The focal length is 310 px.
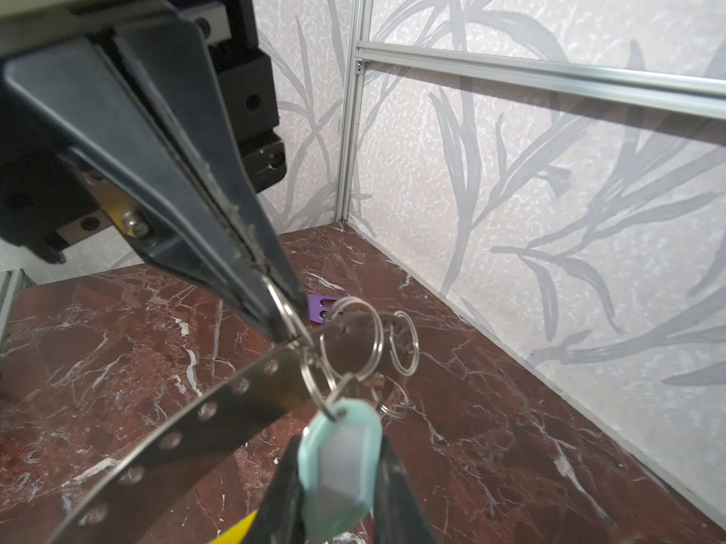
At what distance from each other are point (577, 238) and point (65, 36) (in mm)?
566

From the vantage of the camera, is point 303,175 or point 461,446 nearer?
point 461,446

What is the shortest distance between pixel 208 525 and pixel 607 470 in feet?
1.597

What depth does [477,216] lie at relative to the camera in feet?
1.974

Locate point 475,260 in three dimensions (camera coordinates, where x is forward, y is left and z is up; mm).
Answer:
(624, -218, 20)

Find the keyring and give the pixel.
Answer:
[340, 463]

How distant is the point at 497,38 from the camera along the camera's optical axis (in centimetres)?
50.4

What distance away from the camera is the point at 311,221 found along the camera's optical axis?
898 millimetres

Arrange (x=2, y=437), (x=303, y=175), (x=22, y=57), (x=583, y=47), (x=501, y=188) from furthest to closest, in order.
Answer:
(x=303, y=175) > (x=501, y=188) > (x=583, y=47) > (x=2, y=437) > (x=22, y=57)

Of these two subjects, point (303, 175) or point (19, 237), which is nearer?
point (19, 237)

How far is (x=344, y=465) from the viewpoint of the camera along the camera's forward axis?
7.8cm

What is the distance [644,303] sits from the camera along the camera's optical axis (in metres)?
0.441

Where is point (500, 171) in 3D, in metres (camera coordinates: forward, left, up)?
(0.549, -0.232, 0.161)

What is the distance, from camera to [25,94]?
2.36 inches

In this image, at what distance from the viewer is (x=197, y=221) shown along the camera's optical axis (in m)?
0.065

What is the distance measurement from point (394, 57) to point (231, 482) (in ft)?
2.369

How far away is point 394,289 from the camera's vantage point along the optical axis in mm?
663

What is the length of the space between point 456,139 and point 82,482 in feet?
2.352
